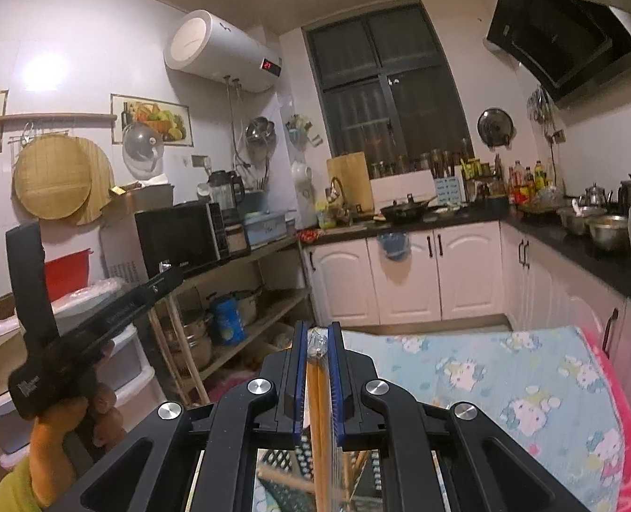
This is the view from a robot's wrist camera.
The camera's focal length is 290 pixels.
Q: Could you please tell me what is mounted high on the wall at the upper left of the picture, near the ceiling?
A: It is a white cylindrical water heater.
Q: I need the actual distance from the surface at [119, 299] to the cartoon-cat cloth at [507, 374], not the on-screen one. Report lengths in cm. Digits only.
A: 60.8
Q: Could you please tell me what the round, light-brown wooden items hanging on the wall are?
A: They look like round wooden cutting boards.
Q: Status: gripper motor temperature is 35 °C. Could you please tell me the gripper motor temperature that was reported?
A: The reported gripper motor temperature is 35 °C.
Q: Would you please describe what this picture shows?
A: The picture shows a home kitchen with white cabinets, a dark countertop and a table with a cartoon-print cover, seen past black gripper jaws, with a hand holding another black device on the left.
